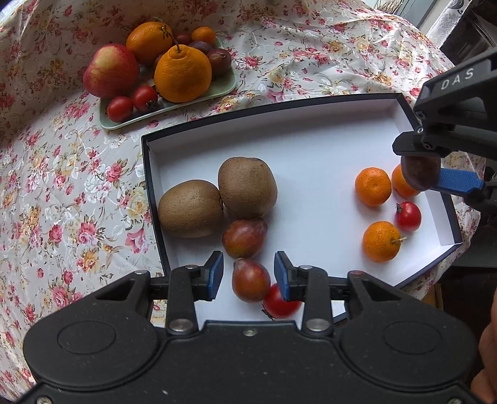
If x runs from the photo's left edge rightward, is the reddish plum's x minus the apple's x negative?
No
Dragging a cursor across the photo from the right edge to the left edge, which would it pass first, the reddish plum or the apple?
The reddish plum
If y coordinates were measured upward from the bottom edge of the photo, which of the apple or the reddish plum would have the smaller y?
The reddish plum
